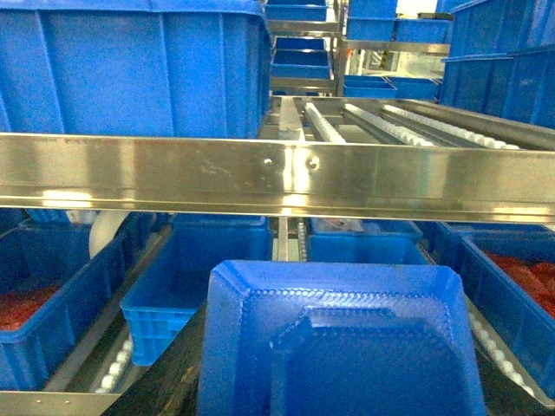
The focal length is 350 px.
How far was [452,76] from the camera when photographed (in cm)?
116.6

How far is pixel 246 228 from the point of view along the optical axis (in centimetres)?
110.7

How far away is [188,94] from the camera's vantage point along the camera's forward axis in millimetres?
408

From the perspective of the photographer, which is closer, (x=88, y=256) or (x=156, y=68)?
(x=156, y=68)

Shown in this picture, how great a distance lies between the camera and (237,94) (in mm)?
412

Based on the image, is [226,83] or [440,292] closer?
[440,292]

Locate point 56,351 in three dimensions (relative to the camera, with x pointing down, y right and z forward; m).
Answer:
(0.302, -0.513, 0.781)

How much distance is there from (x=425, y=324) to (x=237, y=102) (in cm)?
39.6

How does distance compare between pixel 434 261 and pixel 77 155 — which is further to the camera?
pixel 434 261

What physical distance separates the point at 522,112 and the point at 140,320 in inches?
38.02

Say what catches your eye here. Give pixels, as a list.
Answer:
- wide steel beam [277, 177]

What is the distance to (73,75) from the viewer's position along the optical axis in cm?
39.7

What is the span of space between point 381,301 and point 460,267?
46.40 inches

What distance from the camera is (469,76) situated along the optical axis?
1.062 m

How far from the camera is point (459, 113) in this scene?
915mm

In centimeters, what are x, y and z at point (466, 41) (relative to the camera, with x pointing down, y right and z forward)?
(-55.3, 56.4, 108.9)

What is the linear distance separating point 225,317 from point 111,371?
2.884 ft

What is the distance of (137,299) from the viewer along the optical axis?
791 millimetres
